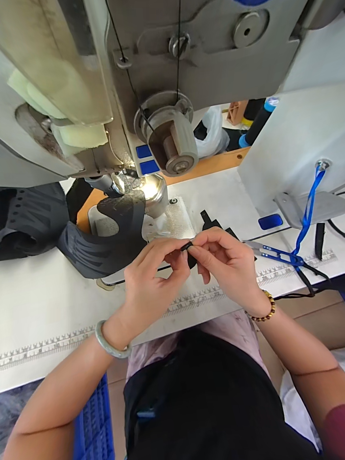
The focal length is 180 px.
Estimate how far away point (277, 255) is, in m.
0.367
